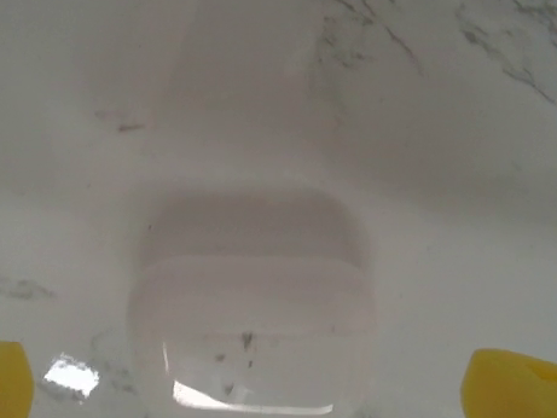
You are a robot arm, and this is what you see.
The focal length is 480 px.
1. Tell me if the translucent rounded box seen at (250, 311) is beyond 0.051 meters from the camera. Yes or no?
yes
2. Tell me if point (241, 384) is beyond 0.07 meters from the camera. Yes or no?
yes
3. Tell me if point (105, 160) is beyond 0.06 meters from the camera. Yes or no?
yes
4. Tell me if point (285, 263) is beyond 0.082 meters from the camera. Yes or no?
yes
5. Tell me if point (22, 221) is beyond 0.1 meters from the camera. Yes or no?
yes
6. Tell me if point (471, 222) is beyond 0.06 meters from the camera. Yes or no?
yes
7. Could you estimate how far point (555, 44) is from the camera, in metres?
0.120
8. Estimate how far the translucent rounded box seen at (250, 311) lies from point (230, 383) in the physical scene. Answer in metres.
0.018
